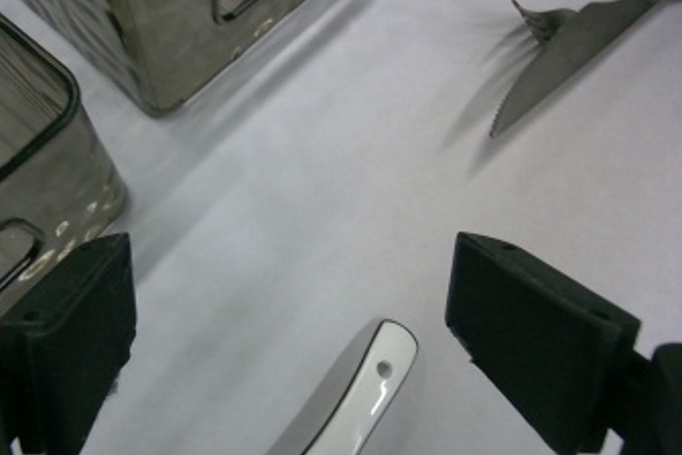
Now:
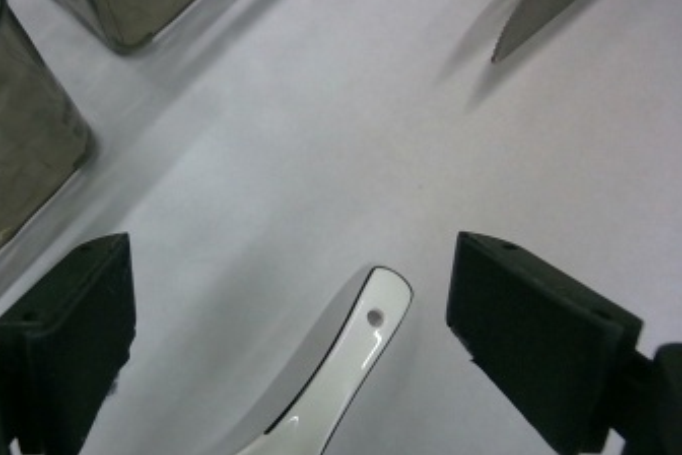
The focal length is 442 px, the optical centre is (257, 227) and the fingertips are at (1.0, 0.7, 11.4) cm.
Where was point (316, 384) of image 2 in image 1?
[329, 431]
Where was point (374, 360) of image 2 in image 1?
[383, 409]
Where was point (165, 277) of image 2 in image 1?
[191, 322]
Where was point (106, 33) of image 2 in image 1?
[142, 99]
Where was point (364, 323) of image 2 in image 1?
[374, 374]
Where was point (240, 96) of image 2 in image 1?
[261, 158]
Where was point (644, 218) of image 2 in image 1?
[631, 279]
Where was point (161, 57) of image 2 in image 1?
[190, 121]
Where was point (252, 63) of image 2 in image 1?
[273, 128]
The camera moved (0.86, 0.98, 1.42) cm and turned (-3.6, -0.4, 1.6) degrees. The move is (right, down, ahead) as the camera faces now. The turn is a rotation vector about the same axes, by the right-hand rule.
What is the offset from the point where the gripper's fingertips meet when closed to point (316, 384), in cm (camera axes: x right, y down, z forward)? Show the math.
In image 1: (329, 431)
Lens distortion: small
Corrected for the turn = (329, 431) rotated by (3.6, 0.4, -1.6) degrees = (335, 396)
Shift in x = 335 - 316 = 19 px
Pixels from centre = 335 - 257 = 78 px
Depth = (focal length * move right - pixels from centre * move ahead) / shift = (442 * 0.86 - 78 * 1.42) / 19 = (380.12 - 110.76) / 19 = 269.36 / 19 = 14.2 cm
Right of the camera = (x - centre x) * depth / focal length = (316 - 257) * 14.2 / 442 = 1.9 cm
Down from the camera = (y - centre y) * depth / focal length = (384 - 227) * 14.2 / 442 = 5.0 cm
Offset = (right, down, depth) - fingertips = (1.9, 5.0, 14.2) - (1.0, 0.7, 11.4) = (0.9, 4.3, 2.8) cm
Between the fingers? no
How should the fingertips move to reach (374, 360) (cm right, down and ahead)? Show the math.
In image 1: (383, 409)
Lens distortion: small
Corrected for the turn = (383, 409) rotated by (3.6, 0.4, -1.6) degrees = (388, 374)
Shift in x = 388 - 374 = 14 px
Pixels from centre = 388 - 257 = 131 px
Depth = (focal length * move right - pixels from centre * move ahead) / shift = (442 * 0.86 - 131 * 1.42) / 14 = (380.12 - 186.02) / 14 = 194.1 / 14 = 13.9 cm
Right of the camera = (x - centre x) * depth / focal length = (374 - 257) * 13.9 / 442 = 3.7 cm
Down from the camera = (y - centre y) * depth / focal length = (360 - 227) * 13.9 / 442 = 4.2 cm
Offset = (right, down, depth) - fingertips = (3.7, 4.2, 13.9) - (1.0, 0.7, 11.4) = (2.7, 3.5, 2.5) cm
Between the fingers? no
